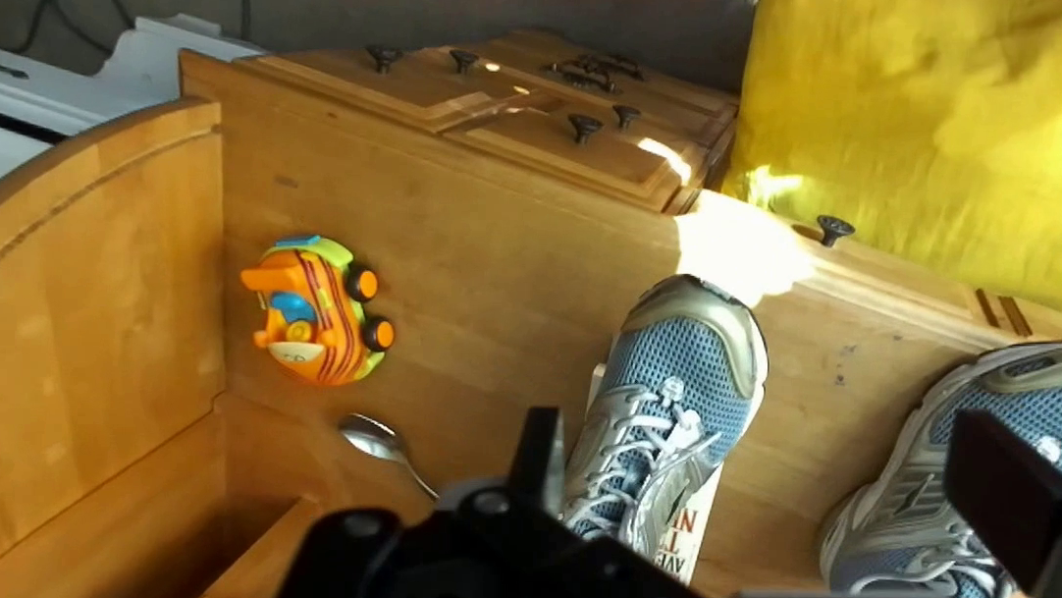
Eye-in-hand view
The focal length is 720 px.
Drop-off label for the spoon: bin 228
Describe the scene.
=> A pair of running shoes, a toy car and a spoon rest on a wooden surface, with one shoe on top of a book or similar printed item. Wooden drawers with dark knobs and a shiny yellow fabric are nearby. Dark gripper parts show at the bottom and right edges.
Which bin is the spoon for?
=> The spoon goes in bin 228.
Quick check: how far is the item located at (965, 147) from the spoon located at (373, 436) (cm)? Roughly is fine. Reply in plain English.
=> I get 57 cm.
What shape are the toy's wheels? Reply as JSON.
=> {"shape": "round"}
